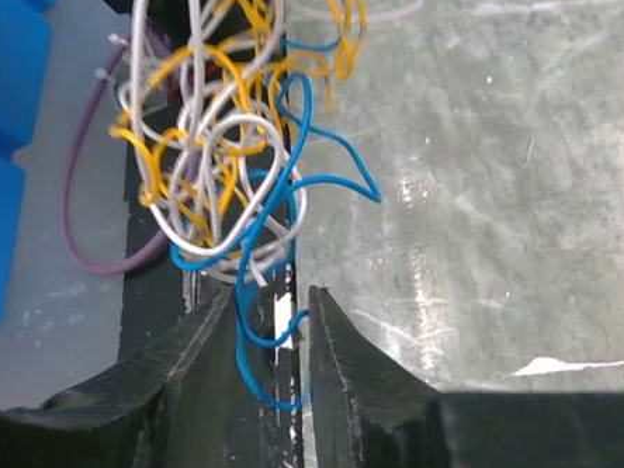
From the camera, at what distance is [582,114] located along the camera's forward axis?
0.868 ft

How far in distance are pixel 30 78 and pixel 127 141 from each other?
14.0cm

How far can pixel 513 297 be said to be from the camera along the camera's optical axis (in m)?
0.250

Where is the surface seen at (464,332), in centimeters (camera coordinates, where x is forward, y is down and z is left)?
(25.4, 4.5, -6.9)

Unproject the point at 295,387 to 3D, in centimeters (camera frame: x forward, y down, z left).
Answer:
(27.9, 7.7, 0.8)

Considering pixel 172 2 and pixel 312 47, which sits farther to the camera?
pixel 312 47

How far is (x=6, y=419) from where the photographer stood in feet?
0.107

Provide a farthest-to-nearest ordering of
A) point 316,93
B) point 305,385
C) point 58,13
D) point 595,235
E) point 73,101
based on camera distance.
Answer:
1. point 58,13
2. point 73,101
3. point 316,93
4. point 595,235
5. point 305,385

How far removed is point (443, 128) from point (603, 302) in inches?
4.57

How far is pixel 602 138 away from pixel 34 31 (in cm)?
45.9

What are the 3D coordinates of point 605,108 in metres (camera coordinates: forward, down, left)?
(0.261, -0.058, -0.136)

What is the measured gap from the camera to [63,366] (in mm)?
348

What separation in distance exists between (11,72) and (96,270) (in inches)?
8.16

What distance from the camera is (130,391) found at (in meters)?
0.079

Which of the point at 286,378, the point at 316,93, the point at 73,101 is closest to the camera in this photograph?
the point at 286,378

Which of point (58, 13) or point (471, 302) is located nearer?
point (471, 302)

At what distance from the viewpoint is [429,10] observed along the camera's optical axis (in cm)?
32.4

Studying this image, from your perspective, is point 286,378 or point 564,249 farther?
point 286,378

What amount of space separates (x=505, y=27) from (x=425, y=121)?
0.215 ft

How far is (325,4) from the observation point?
361 mm

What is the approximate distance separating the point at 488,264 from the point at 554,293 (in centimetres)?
3.1

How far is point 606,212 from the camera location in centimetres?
24.5

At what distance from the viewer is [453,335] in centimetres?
25.5
